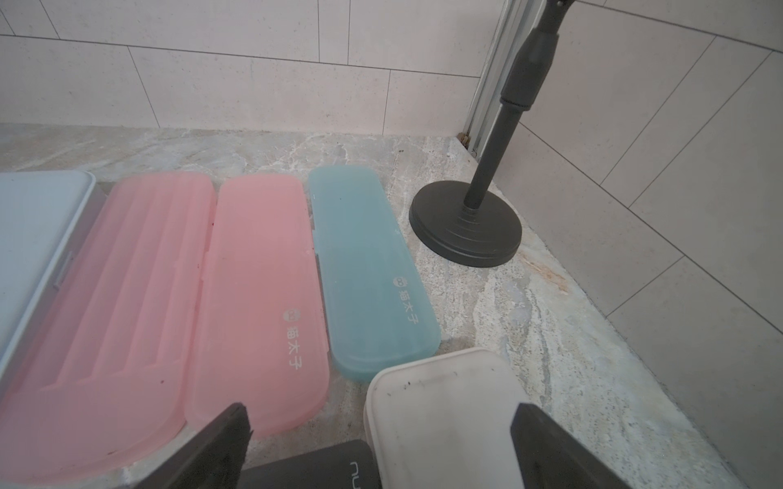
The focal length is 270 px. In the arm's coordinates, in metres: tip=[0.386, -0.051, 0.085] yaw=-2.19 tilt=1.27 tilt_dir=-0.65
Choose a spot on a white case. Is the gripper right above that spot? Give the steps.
White case: at (439, 415)
Spot straight below the gripper: (369, 456)
Offset right in the image ~ 0.039 m
Offset up in the image ~ 0.021 m
Image right, in the arm's axes = (cos(yaw), sin(yaw)) = (cos(-2.19), sin(-2.19)) = (-0.580, -0.814)
Image up, in the arm's axes = (-sin(yaw), cos(yaw)) = (0.814, -0.580)
Move = offset right * image right + offset up * image up = 0.039 * (-0.580, -0.814) + 0.021 * (0.814, -0.580) = (-0.006, -0.044) m
Target = tip + move = (0.386, -0.051) + (-0.006, -0.044) = (0.380, -0.095) m
Distance to move = sqrt((-0.006)**2 + (-0.044)**2) = 0.044 m
Lined up (within 0.02 m)? 0.044 >= 0.02, so no
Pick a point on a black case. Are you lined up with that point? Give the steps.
Black case: at (313, 465)
Spot straight below the gripper: (369, 456)
Offset right in the image ~ -0.026 m
Offset up in the image ~ -0.005 m
Image right, in the arm's axes = (cos(yaw), sin(yaw)) = (cos(-2.19), sin(-2.19)) = (-0.580, -0.814)
Image up, in the arm's axes = (-sin(yaw), cos(yaw)) = (0.814, -0.580)
Move = offset right * image right + offset up * image up = -0.026 * (-0.580, -0.814) + (-0.005) * (0.814, -0.580) = (0.011, 0.024) m
Target = tip + move = (0.386, -0.051) + (0.011, 0.024) = (0.397, -0.027) m
Distance to move = sqrt(0.011**2 + 0.024**2) = 0.026 m
Lined up (within 0.02 m)? 0.026 >= 0.02, so no
